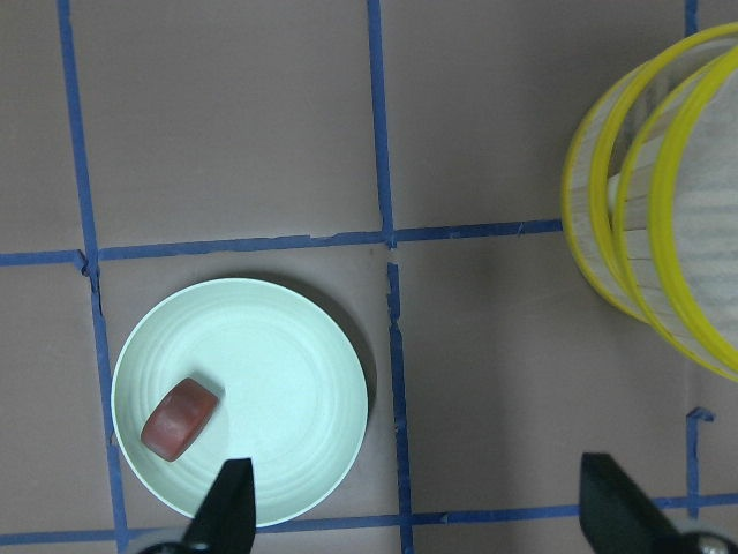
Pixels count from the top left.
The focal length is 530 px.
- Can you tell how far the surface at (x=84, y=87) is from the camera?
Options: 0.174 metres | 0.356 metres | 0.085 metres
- 0.356 metres
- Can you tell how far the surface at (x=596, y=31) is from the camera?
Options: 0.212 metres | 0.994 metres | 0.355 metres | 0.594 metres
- 0.355 metres
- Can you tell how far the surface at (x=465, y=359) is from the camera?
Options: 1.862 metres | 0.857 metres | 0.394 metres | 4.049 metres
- 0.394 metres
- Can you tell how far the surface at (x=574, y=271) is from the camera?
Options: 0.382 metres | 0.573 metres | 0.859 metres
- 0.382 metres
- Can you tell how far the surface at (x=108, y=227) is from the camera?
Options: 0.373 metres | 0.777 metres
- 0.373 metres
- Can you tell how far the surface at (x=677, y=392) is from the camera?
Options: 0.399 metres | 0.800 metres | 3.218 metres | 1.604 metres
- 0.399 metres
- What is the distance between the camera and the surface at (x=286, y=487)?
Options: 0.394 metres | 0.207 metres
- 0.394 metres
